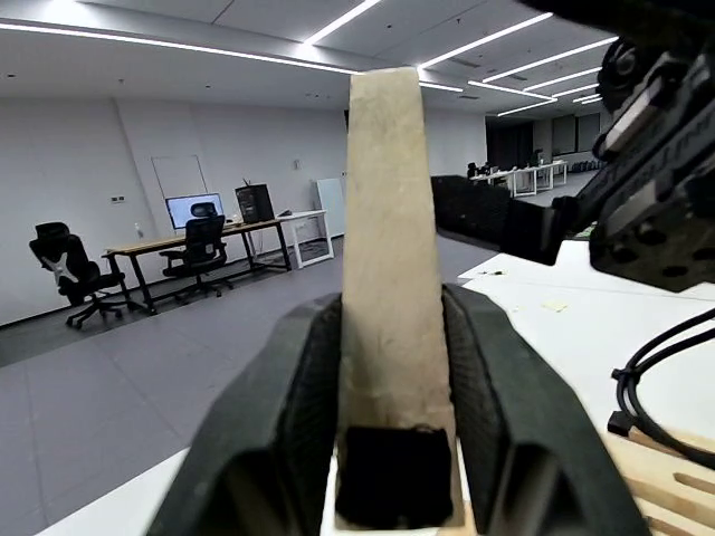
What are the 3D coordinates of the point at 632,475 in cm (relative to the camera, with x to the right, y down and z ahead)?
(20.0, 14.5, 25.6)

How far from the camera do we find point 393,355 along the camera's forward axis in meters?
0.084

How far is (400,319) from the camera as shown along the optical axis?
8.7 centimetres

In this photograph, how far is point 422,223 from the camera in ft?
0.327

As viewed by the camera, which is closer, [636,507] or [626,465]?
[636,507]

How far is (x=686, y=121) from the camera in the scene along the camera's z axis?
108 mm

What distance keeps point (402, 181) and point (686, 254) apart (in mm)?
95

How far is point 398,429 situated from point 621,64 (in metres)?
0.177

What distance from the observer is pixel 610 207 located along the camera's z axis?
124 mm

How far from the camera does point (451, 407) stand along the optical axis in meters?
0.078

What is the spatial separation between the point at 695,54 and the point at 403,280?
12.7 cm

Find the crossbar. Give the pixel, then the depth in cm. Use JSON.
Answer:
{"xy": [385, 247], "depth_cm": 9.7}

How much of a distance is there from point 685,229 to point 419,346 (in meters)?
0.094

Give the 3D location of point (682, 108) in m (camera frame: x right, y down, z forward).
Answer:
(0.105, -0.059, 0.111)

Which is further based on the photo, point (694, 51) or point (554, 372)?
point (694, 51)

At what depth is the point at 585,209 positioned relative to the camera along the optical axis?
15.0 cm

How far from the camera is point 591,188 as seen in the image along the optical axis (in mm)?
152

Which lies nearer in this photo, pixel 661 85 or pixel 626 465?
pixel 661 85
